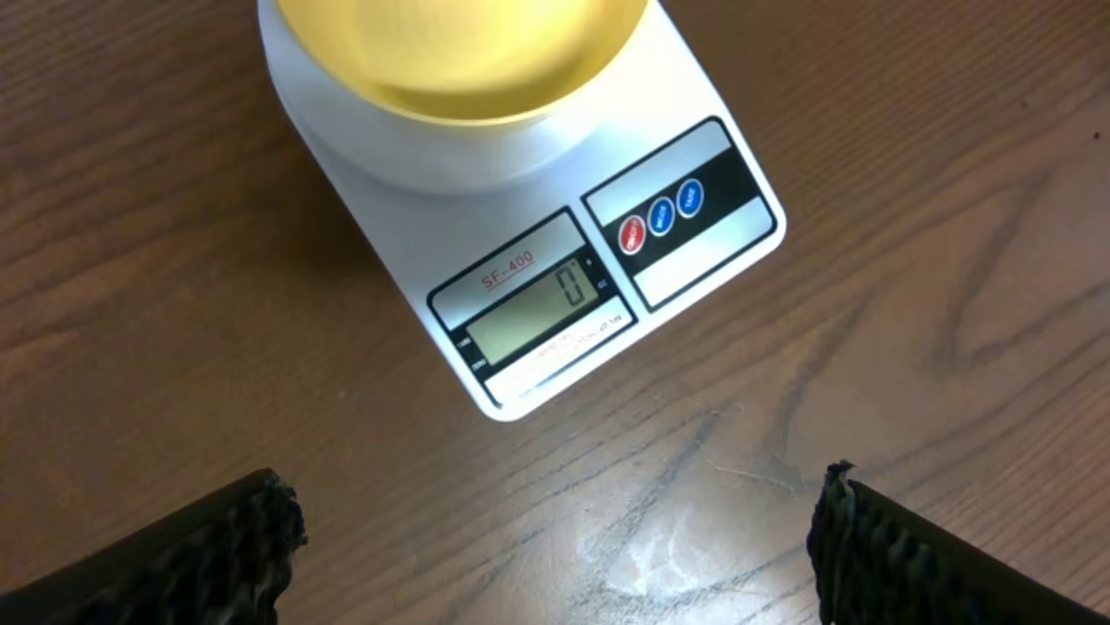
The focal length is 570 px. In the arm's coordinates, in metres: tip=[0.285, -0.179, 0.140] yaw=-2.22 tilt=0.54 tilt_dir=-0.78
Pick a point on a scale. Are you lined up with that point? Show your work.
Scale: pixel (557, 228)
Going straight down, the gripper lands at: (530, 417)
Gap right in the picture ~ 0.009 m
Gap up in the picture ~ 0.077 m
Picture right, in the arm's axes = (cos(yaw), sin(yaw)) = (cos(-2.22), sin(-2.22)) = (-0.605, -0.797)
Picture up, in the arm's axes = (-sin(yaw), cos(yaw)) = (0.797, -0.605)
Move = gap right * picture right + gap up * picture up = 0.009 * (-0.605, -0.797) + 0.077 * (0.797, -0.605) = (0.056, -0.054) m
Target = tip + move = (0.285, -0.179) + (0.056, -0.054) = (0.341, -0.233) m
Distance to move = sqrt(0.056**2 + (-0.054)**2) = 0.078 m
Lined up (within 0.02 m)? 0.078 >= 0.02, so no
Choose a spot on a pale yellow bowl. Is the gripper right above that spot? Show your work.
Pale yellow bowl: pixel (457, 61)
Going straight down, the gripper lands at: (530, 417)
Gap right in the picture ~ -0.030 m
Gap up in the picture ~ 0.132 m
Picture right, in the arm's axes = (cos(yaw), sin(yaw)) = (cos(-2.22), sin(-2.22)) = (-0.605, -0.797)
Picture up, in the arm's axes = (-sin(yaw), cos(yaw)) = (0.797, -0.605)
Move = gap right * picture right + gap up * picture up = -0.030 * (-0.605, -0.797) + 0.132 * (0.797, -0.605) = (0.123, -0.056) m
Target = tip + move = (0.285, -0.179) + (0.123, -0.056) = (0.408, -0.235) m
Distance to move = sqrt(0.123**2 + (-0.056)**2) = 0.135 m
Lined up (within 0.02 m)? 0.135 >= 0.02, so no
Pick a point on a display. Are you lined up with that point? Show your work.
Display: pixel (538, 309)
Going straight down, the gripper lands at: (530, 417)
Gap right in the picture ~ 0.003 m
Gap up in the picture ~ 0.045 m
Picture right, in the arm's axes = (cos(yaw), sin(yaw)) = (cos(-2.22), sin(-2.22)) = (-0.605, -0.797)
Picture up, in the arm's axes = (-sin(yaw), cos(yaw)) = (0.797, -0.605)
Move = gap right * picture right + gap up * picture up = 0.003 * (-0.605, -0.797) + 0.045 * (0.797, -0.605) = (0.034, -0.030) m
Target = tip + move = (0.285, -0.179) + (0.034, -0.030) = (0.319, -0.209) m
Distance to move = sqrt(0.034**2 + (-0.030)**2) = 0.045 m
Lined up (within 0.02 m)? 0.045 >= 0.02, so no
